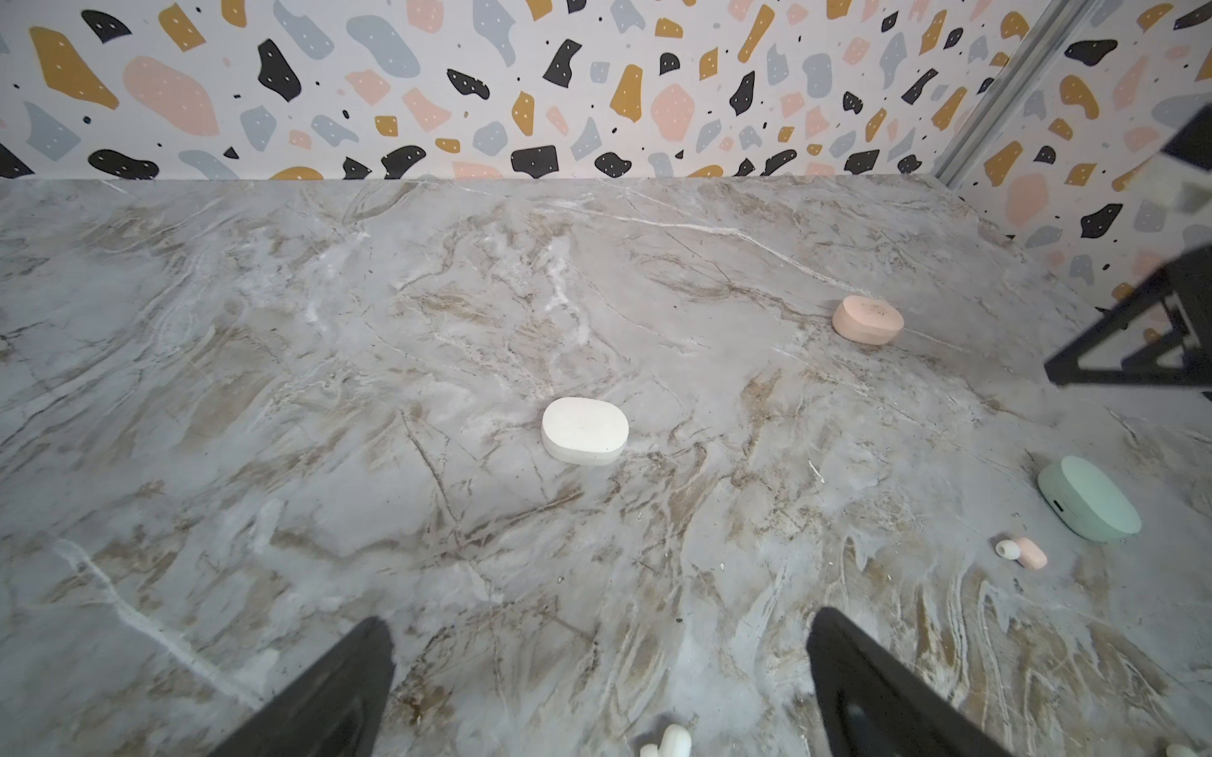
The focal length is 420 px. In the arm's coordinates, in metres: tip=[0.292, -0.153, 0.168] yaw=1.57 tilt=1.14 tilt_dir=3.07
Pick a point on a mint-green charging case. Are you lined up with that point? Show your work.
Mint-green charging case: pixel (1083, 495)
Spot straight below the gripper: (549, 711)
Gap right in the picture: about 0.388 m
Gap up in the picture: about 0.121 m
Picture right, in the arm's axes = (cos(yaw), sin(yaw)) = (cos(1.57), sin(1.57)) = (0.001, 1.000)
Picture up, in the arm's axes = (-sin(yaw), cos(yaw)) = (-1.000, 0.001)
Move = gap right * picture right + gap up * picture up = 0.388 * (0.001, 1.000) + 0.121 * (-1.000, 0.001) = (-0.121, 0.388) m
New position = tip + move = (0.292, -0.153) + (-0.121, 0.388) = (0.171, 0.235) m
Distance to move = sqrt((-0.121)^2 + 0.388^2) = 0.406 m
Lined up (within 0.02 m)? 0.406 >= 0.02, so no
